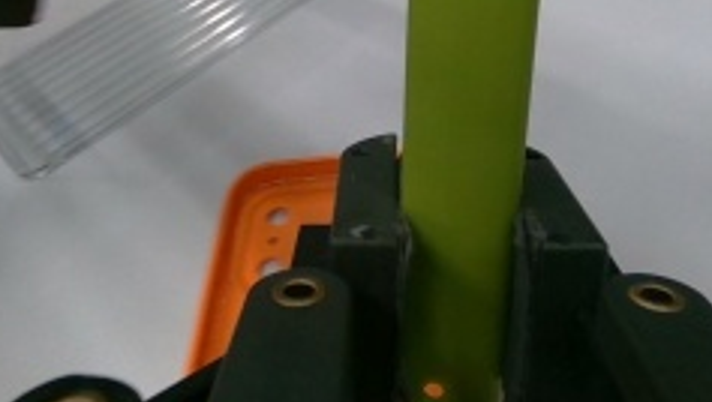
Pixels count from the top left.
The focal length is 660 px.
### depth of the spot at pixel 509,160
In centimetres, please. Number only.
7.7

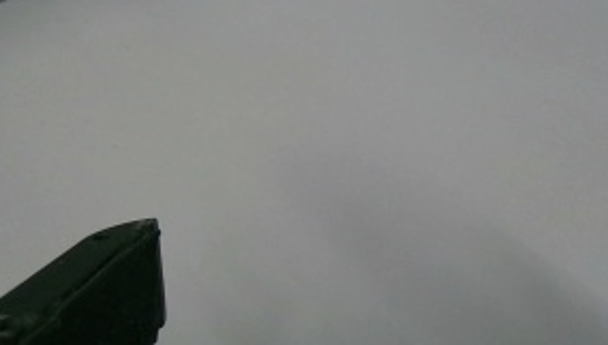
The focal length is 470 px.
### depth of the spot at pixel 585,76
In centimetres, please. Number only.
20.7

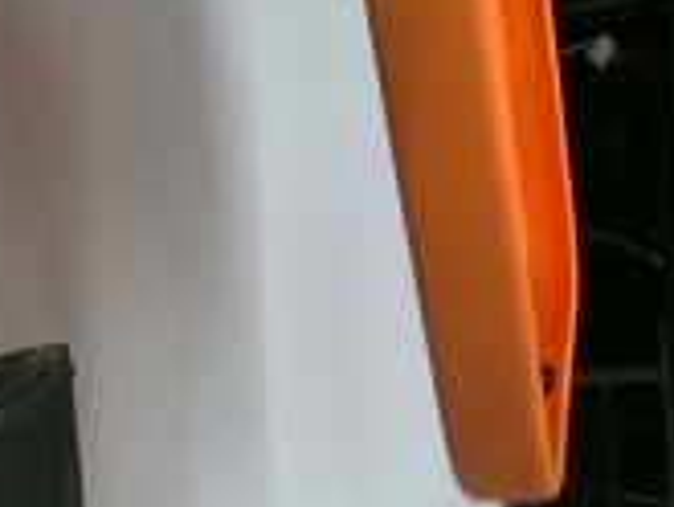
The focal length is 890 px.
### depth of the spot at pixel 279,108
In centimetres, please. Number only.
24.2

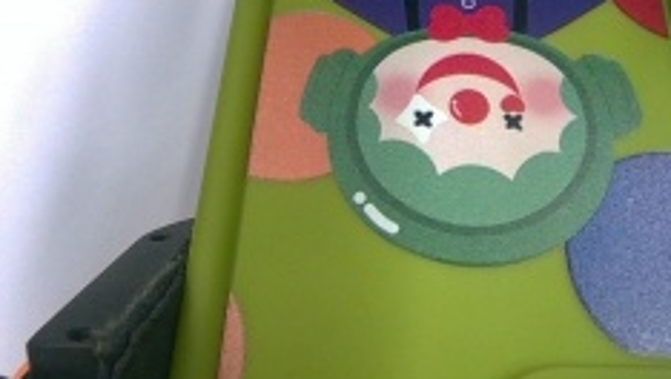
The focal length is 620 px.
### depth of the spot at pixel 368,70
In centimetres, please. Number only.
8.5

